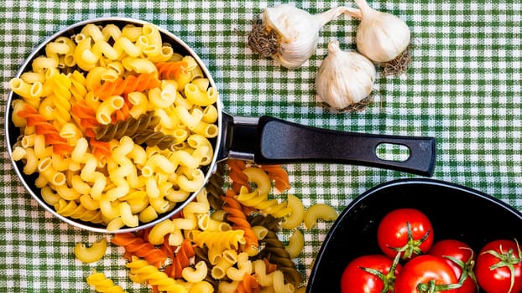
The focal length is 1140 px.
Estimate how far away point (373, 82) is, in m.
0.839
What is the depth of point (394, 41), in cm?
82.8
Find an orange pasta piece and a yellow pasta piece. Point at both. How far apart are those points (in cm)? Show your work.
Orange pasta piece: at (127, 85), depth ≈ 78.9 cm
Yellow pasta piece: at (319, 214), depth ≈ 85.6 cm
Offset across the image ≈ 16.5 cm
Depth offset = 85.6 − 78.9 = 6.7 cm
Total distance = √(offset across the image² + depth offset²) = √(16.5² + 6.7²) = 17.8 cm
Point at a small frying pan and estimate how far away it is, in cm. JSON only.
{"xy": [247, 135], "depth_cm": 82.0}
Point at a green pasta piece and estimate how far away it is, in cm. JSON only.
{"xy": [126, 127], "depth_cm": 78.2}
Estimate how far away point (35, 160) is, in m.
0.800
